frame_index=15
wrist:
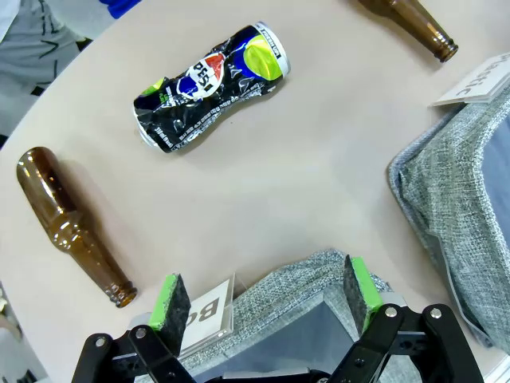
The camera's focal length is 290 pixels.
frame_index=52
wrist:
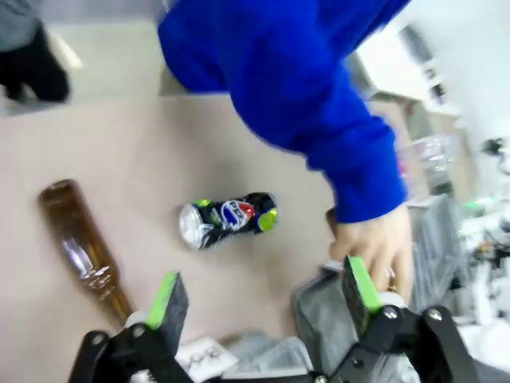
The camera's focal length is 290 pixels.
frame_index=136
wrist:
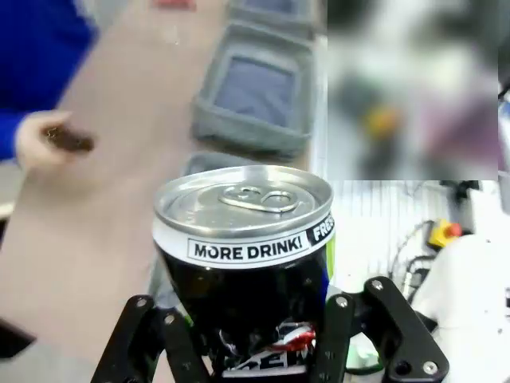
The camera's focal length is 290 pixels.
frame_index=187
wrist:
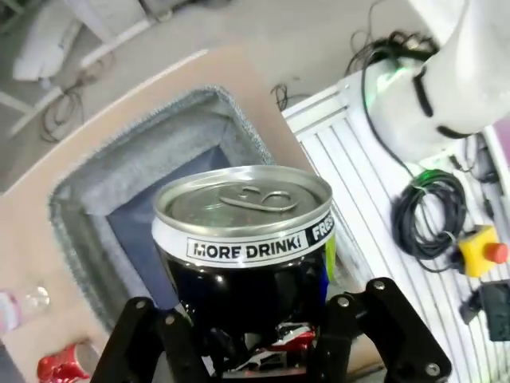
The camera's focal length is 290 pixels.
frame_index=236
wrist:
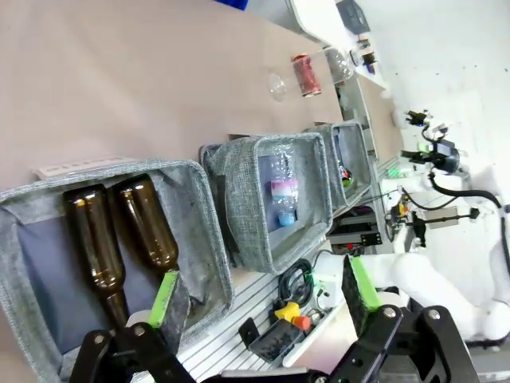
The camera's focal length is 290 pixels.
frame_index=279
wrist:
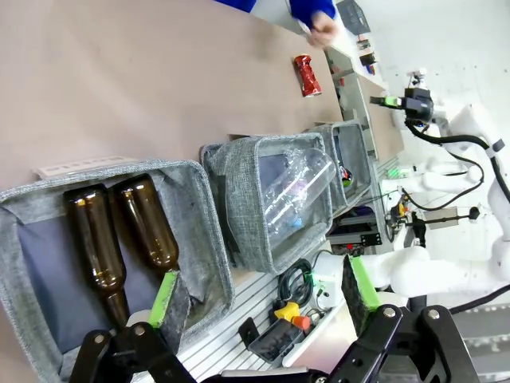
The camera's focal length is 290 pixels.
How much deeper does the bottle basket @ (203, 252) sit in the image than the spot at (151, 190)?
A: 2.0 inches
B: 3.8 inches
B
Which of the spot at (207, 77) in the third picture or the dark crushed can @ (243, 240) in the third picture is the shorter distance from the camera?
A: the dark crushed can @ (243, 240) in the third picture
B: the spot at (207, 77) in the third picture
A
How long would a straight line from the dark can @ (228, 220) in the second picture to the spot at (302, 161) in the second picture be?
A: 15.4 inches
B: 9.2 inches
B
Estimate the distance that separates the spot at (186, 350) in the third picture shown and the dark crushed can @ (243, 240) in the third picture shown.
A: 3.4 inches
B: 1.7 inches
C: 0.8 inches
B
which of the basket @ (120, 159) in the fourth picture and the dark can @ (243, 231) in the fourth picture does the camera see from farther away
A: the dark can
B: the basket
B
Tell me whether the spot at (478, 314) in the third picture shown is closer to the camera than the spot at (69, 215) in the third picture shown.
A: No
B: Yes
B
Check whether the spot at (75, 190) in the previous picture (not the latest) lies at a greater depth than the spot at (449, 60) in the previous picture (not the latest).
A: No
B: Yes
A
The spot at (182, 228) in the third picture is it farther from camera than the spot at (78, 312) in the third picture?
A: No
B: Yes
A
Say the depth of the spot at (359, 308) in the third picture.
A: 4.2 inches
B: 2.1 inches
A
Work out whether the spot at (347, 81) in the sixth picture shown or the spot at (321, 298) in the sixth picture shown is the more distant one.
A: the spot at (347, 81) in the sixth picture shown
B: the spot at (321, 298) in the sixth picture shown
A
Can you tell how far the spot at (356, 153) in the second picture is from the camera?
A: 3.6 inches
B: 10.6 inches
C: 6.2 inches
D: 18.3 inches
B
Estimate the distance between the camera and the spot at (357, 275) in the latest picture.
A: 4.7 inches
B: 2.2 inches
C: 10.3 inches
A
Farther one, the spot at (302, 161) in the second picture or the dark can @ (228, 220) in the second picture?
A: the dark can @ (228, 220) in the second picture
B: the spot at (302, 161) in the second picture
B
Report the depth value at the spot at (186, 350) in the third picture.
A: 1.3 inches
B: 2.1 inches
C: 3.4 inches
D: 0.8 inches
C
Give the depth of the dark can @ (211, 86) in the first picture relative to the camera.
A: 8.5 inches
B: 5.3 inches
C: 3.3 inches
A
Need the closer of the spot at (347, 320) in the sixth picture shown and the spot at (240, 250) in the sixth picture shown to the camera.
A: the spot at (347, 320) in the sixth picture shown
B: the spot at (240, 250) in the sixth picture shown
B
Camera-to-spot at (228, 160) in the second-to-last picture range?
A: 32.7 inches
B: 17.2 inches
B
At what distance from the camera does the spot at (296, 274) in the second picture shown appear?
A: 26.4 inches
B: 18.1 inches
B
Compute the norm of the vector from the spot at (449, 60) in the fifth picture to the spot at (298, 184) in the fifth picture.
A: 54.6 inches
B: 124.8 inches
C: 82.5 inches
B
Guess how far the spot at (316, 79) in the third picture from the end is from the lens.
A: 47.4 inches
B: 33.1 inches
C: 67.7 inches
A
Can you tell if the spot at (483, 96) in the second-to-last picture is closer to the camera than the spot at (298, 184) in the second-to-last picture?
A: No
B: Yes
A
